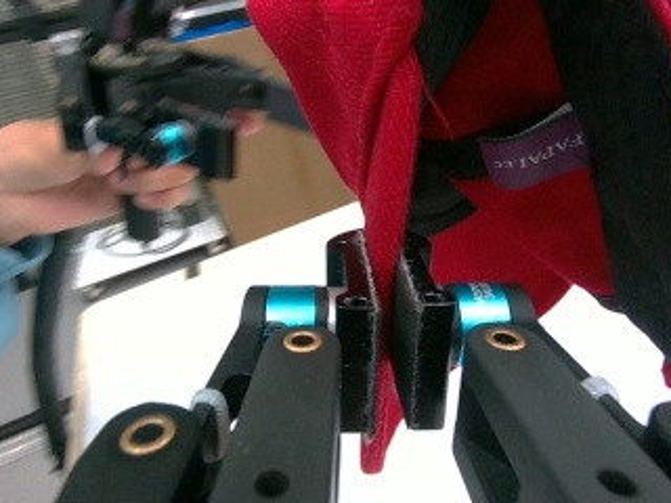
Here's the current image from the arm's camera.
Q1. From this vantage point, how far off is point (244,275) (m)?
A1. Roughly 0.557 m from the viewpoint.

Q2. Compute the depth of point (122,32) in camera coordinates. (Unit: m)
A2. Looks like 0.237 m.

Q3. How much farther into the scene does point (212,206) lie than point (355,428) (m)?
A3. My estimate is 2.101 m.

Q4. Tell me which of point (3,445) and point (374,397) sits nearer to the lens.
A4. Going with point (374,397).

Q5. Point (481,472) is how far from the camera (m)?
A5. 0.071 m or so.

